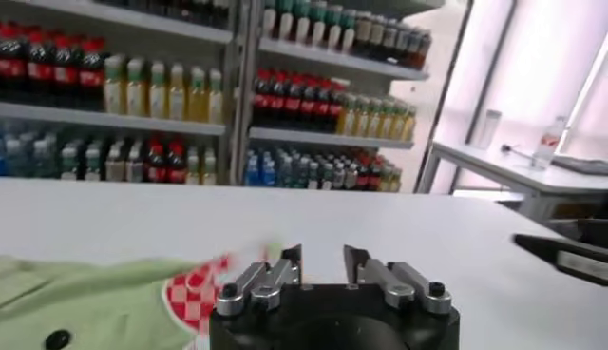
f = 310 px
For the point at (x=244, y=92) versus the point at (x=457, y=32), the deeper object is the point at (x=457, y=32).
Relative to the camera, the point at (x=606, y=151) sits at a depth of 120.9 inches.
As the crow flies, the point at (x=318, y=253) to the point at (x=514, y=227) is 17.4 inches.
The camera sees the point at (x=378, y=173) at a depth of 63.9 inches.
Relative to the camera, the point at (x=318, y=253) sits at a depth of 15.7 inches.
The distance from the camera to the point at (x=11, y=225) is 13.3 inches.
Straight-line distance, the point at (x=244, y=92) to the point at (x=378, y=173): 32.1 inches.
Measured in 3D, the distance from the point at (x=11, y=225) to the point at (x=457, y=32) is 65.7 inches.
